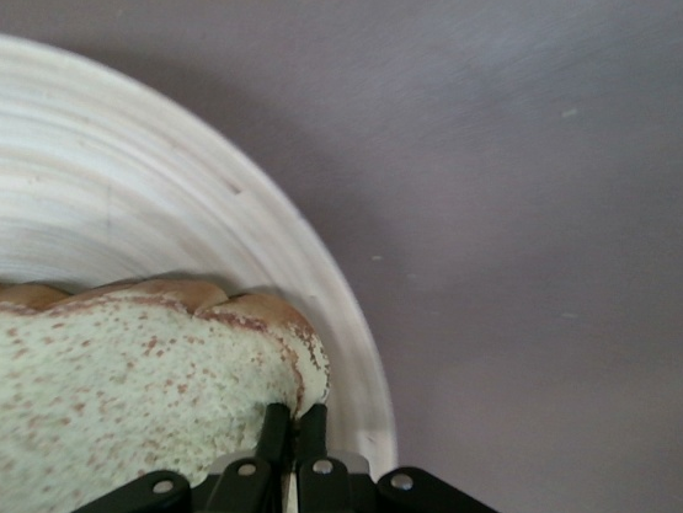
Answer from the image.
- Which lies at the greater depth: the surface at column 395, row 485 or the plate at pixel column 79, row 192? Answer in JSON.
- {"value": "plate at pixel column 79, row 192"}
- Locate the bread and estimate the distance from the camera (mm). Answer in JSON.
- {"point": [116, 390], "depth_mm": 162}
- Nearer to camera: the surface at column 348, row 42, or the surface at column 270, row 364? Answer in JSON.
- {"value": "surface at column 270, row 364"}
